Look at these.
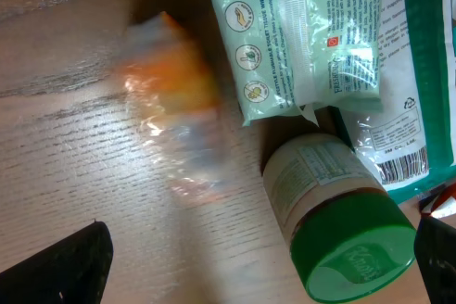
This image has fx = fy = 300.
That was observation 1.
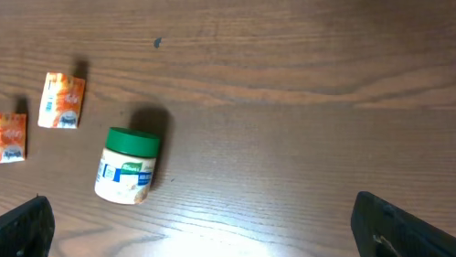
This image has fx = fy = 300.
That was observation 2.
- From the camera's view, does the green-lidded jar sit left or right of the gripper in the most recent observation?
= left
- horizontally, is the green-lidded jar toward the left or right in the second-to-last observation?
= right
